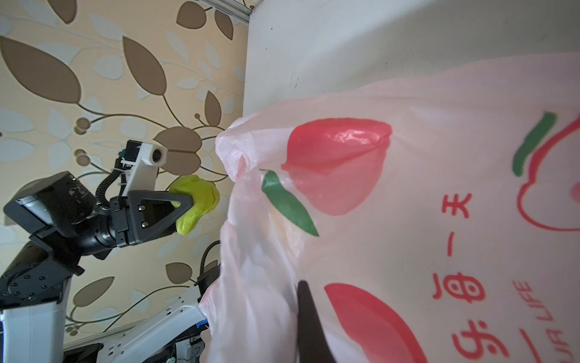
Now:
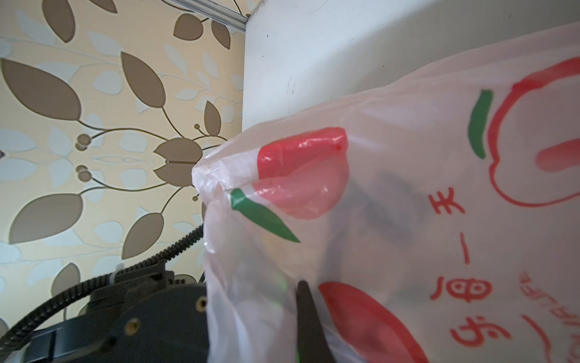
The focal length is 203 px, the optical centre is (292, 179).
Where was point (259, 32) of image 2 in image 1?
[263, 24]
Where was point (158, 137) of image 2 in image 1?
[158, 125]
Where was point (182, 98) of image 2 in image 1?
[183, 87]
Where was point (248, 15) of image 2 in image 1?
[252, 7]
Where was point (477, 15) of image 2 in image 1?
[474, 18]
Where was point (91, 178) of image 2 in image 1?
[89, 162]
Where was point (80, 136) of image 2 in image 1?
[79, 120]
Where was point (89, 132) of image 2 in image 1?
[89, 116]
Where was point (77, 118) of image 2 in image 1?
[77, 101]
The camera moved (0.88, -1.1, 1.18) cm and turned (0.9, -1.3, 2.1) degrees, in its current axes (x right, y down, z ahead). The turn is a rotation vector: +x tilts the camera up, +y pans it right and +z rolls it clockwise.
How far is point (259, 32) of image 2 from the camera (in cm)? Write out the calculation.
In image 1: (263, 24)
Lens distortion: small, but non-square pixels can throw off triangulation
Estimated depth ~ 56.0 cm
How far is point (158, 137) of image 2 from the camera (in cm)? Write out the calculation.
In image 1: (158, 125)
Lens distortion: small
Without the rotation = (158, 125) rotated by (-0.9, 1.3, -2.1) degrees = (163, 134)
Shift in x = 163 - 158 = 5 px, too small to triangulate
Estimated depth ~ 66.3 cm
